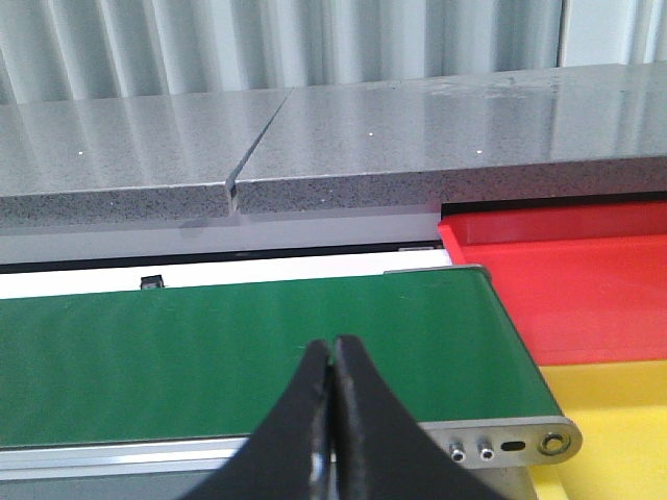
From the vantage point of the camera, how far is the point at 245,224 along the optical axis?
0.560 m

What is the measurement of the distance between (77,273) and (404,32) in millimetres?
781

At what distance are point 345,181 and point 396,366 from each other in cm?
26.9

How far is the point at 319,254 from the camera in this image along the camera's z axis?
1.898 feet

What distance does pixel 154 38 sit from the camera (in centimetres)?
106.9

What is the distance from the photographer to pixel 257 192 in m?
0.534

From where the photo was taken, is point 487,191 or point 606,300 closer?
point 606,300

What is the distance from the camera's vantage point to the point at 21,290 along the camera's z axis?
556 mm

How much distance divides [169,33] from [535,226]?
2.788 ft

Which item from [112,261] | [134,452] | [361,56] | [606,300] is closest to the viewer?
[134,452]

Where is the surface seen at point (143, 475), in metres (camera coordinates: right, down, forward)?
(-0.095, 0.120, 0.262)

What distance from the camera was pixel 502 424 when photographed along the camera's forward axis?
24.8 centimetres

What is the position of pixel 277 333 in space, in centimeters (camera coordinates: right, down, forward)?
(-3.4, 6.2, 32.9)

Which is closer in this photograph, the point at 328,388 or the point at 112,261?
the point at 328,388

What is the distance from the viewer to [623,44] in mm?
984

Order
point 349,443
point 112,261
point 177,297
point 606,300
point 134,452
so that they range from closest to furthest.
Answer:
point 349,443, point 134,452, point 177,297, point 606,300, point 112,261

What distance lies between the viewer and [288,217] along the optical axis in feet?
1.818

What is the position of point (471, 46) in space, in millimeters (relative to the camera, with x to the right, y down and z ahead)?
(283, -384, 1035)

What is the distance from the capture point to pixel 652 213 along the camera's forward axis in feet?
1.763

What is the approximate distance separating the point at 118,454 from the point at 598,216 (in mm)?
496

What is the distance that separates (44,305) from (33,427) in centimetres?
13.3

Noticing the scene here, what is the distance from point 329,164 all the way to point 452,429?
0.365 m

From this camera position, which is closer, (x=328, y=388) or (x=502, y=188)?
(x=328, y=388)
